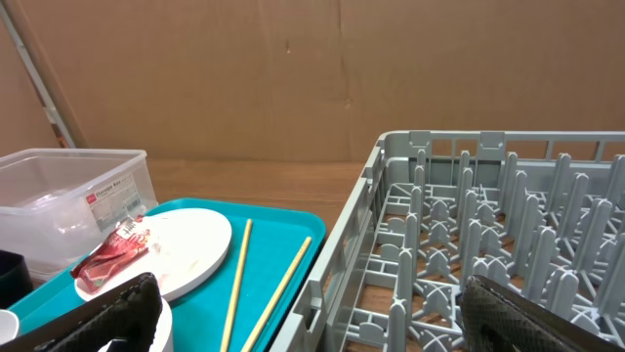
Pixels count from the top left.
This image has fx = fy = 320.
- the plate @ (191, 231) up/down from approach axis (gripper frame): 191 millimetres down
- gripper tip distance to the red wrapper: 399 millimetres
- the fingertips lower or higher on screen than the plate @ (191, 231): lower
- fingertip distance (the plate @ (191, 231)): 401 millimetres
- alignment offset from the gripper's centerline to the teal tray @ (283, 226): 39 millimetres to the left and 184 millimetres down
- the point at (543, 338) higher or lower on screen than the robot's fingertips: lower
